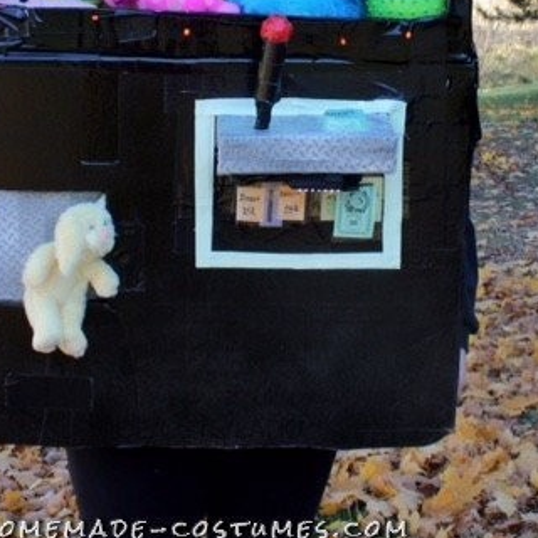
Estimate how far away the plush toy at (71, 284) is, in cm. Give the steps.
Edges: (69, 206), (76, 359)
Real size ≈ 19.5 cm
Size in pixels = √((76 - 69)² + (359 - 206)²) = 153 px
Focal length ≈ 1250 px
Depth = focal length · real size / size in pixels = 1250 · 19.5 / 153 = 159.3 cm
